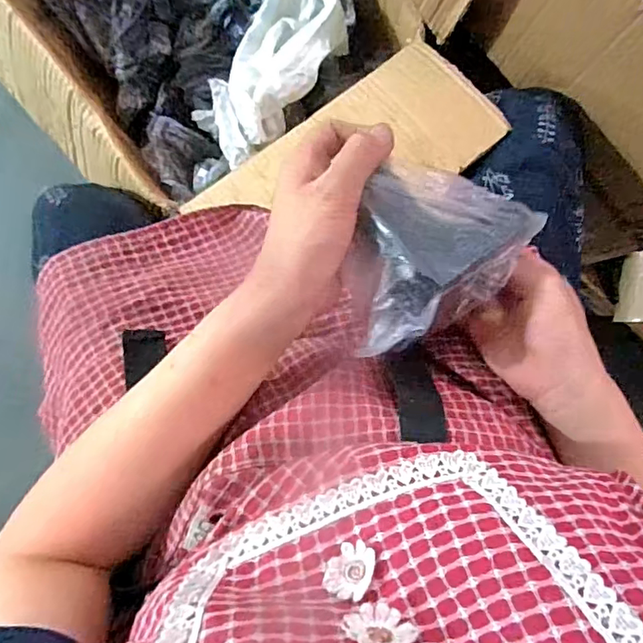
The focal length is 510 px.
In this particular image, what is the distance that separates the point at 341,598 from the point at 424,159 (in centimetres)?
43.3

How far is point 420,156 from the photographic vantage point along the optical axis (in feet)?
1.729

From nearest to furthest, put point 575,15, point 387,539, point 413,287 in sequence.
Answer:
1. point 387,539
2. point 413,287
3. point 575,15

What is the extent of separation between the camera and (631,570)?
0.604ft

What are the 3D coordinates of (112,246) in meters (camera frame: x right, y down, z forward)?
(-0.188, -0.067, 0.512)

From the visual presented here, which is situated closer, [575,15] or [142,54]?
[575,15]

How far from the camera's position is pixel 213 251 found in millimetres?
532

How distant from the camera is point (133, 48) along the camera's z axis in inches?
28.28

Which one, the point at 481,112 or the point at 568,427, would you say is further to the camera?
the point at 481,112

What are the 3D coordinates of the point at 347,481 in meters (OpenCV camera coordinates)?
(0.014, 0.079, 0.246)

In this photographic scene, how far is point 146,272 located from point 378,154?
0.270m

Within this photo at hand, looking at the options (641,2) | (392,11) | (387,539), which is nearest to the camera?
(387,539)

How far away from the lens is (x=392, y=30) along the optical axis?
0.684m

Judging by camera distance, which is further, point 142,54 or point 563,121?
point 142,54

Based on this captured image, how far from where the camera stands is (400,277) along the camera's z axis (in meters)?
0.304

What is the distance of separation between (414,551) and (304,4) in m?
0.656

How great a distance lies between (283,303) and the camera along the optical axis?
31.2 cm

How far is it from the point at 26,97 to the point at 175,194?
20.1 cm

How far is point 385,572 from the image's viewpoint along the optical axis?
217 millimetres

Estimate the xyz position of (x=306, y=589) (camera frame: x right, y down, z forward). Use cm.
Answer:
(-0.5, 12.1, 22.6)

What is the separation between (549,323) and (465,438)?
0.318ft

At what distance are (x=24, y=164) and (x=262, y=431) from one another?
994 millimetres

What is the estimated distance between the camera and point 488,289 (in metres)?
0.344
